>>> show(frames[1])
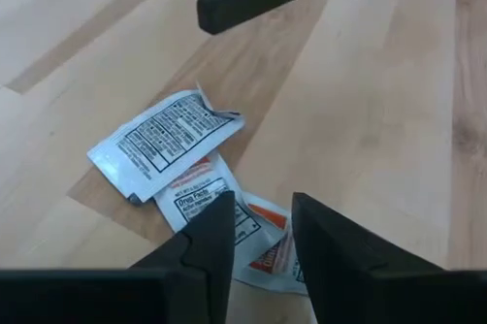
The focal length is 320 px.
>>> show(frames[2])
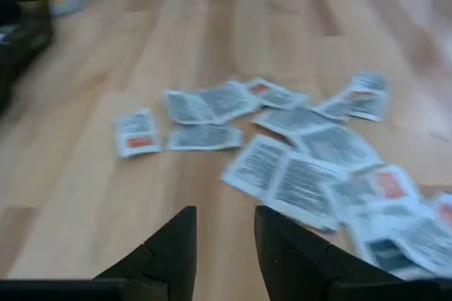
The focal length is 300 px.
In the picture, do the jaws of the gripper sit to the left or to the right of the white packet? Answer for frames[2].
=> right
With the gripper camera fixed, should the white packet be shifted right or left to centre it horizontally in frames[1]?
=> right
